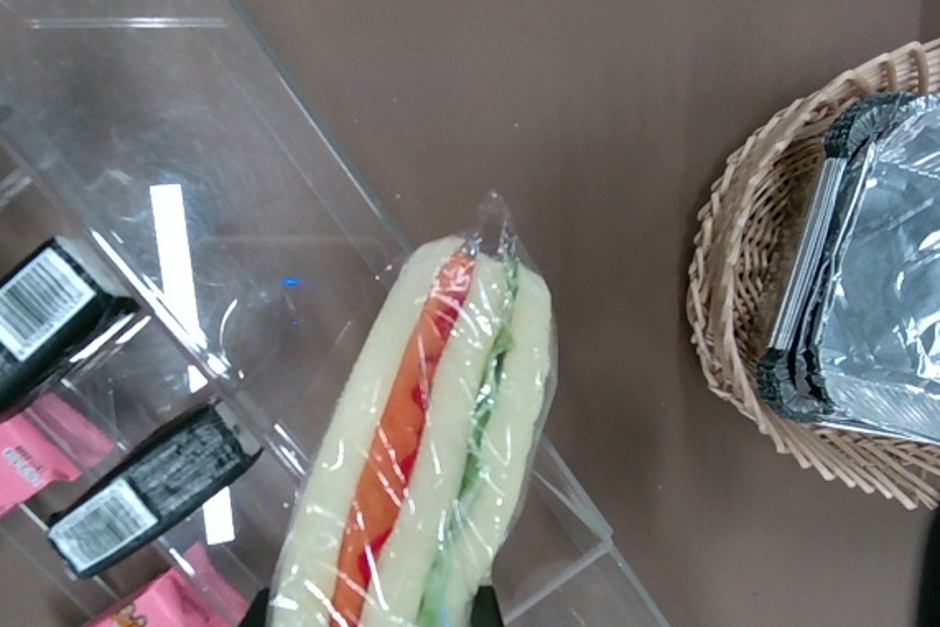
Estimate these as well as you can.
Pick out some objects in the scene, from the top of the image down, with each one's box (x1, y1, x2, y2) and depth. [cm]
1. wicker basket: [686, 39, 940, 509]; 30.1 cm
2. silver foil package: [757, 94, 940, 441]; 34.1 cm
3. black snack package: [48, 402, 260, 578]; 21.4 cm

